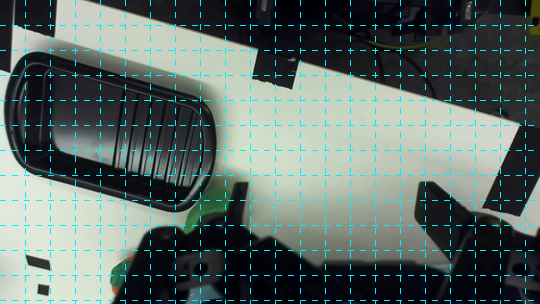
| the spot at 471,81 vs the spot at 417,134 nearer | The spot at 417,134. |
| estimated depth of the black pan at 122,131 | 15.8 inches. |
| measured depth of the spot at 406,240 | 16.6 inches. |
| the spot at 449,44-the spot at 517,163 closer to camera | The spot at 517,163. |
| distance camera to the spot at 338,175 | 15.8 inches. |
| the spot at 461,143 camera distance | 14.9 inches. |
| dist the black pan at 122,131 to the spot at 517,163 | 19.7 inches. |
